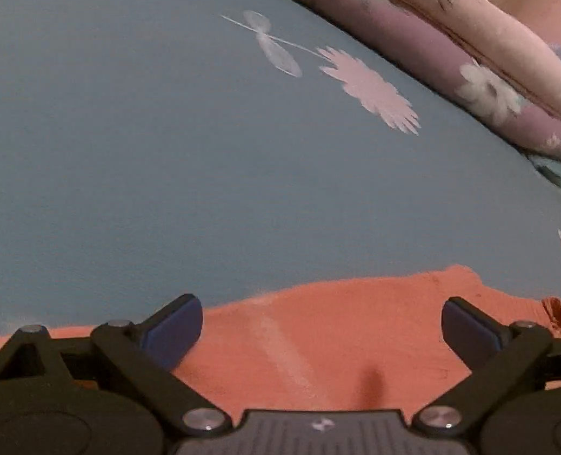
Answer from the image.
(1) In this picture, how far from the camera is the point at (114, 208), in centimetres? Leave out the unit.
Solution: 17.5
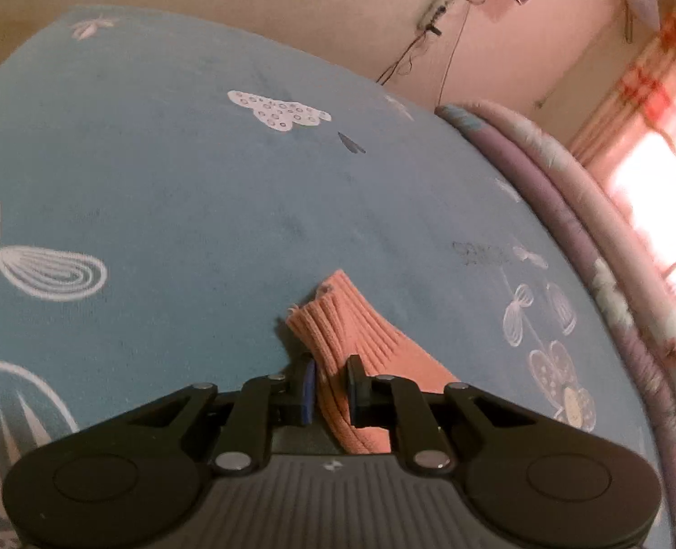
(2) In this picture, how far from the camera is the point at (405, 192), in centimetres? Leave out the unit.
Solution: 35.4
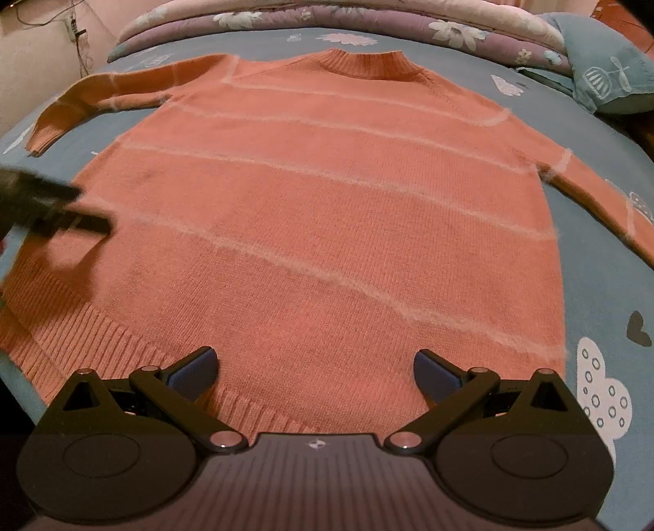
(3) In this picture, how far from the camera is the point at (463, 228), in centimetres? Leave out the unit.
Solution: 19.0
